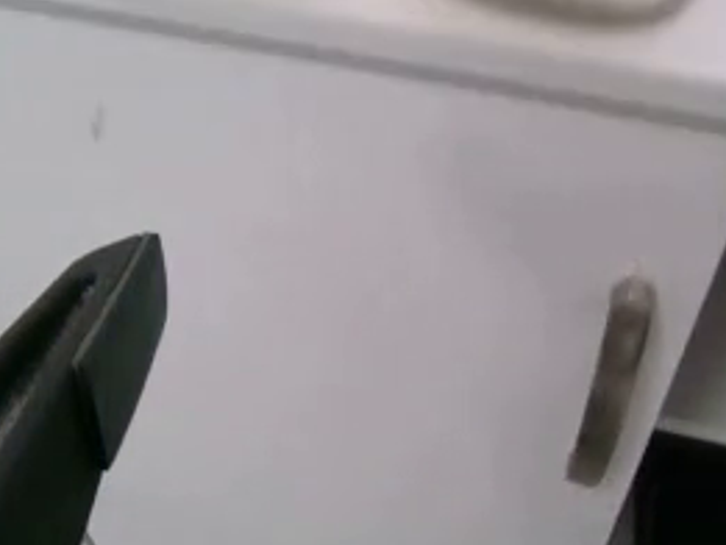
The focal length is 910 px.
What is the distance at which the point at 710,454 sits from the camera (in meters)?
0.621

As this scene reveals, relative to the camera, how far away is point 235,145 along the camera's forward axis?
0.277 meters

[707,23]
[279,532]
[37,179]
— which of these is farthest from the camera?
[279,532]

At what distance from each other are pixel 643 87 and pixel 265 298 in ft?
0.517

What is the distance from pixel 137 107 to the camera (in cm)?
27.7

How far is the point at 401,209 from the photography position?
0.912 feet

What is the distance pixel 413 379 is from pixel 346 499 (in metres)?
0.112

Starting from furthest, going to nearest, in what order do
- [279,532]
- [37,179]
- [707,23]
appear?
[279,532]
[37,179]
[707,23]

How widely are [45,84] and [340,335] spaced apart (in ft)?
0.416

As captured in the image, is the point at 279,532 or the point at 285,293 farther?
the point at 279,532

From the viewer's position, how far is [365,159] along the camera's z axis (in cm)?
26.7

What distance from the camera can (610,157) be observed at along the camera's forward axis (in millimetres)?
242

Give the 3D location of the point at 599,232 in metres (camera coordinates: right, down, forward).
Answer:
(0.069, -0.012, 0.262)

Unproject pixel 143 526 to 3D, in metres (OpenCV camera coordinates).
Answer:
(-0.119, 0.139, 0.505)

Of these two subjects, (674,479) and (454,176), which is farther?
(674,479)

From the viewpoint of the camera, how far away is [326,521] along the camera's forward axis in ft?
1.474

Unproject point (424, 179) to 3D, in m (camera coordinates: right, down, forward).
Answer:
(0.018, -0.027, 0.266)

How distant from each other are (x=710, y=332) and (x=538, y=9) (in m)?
0.259

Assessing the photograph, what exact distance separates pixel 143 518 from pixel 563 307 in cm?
30.3

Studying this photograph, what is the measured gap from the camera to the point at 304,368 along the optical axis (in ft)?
1.161

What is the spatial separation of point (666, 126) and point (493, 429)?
0.159 m

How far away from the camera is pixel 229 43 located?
251 millimetres
